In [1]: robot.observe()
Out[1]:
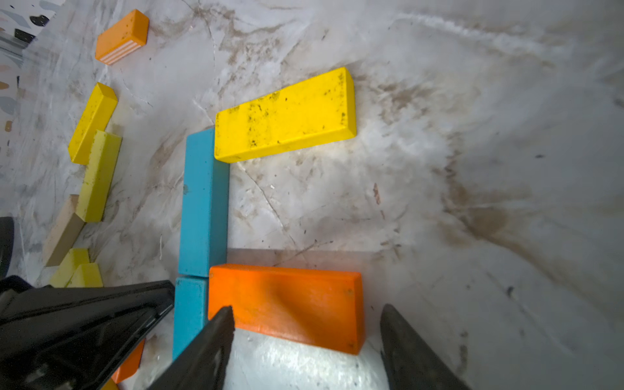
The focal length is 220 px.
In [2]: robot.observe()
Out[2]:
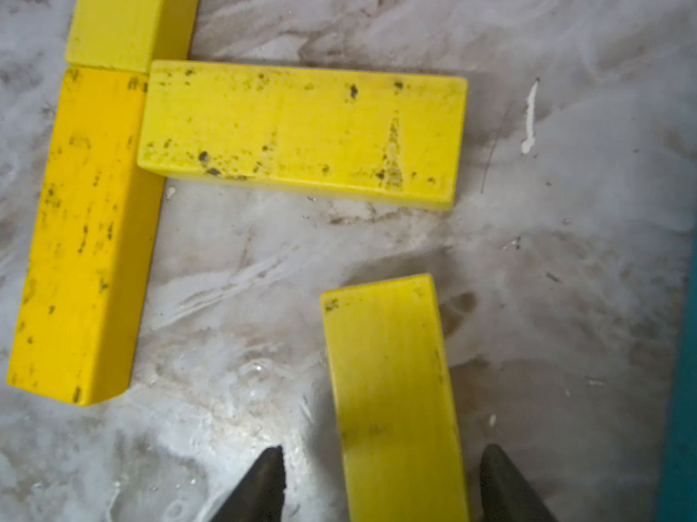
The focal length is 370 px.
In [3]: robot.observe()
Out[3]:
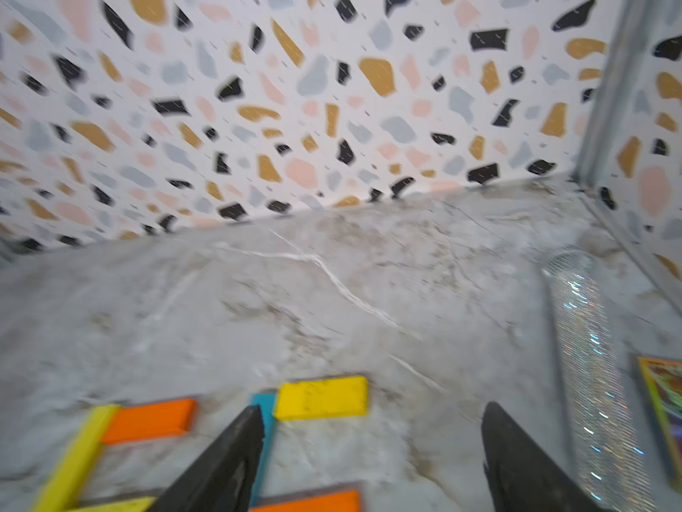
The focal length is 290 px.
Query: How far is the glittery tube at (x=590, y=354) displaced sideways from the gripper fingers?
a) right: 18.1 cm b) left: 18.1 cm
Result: a)
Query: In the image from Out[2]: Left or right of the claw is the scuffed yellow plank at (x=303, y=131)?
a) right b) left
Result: b)
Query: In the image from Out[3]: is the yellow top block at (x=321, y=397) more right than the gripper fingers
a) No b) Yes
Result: a)
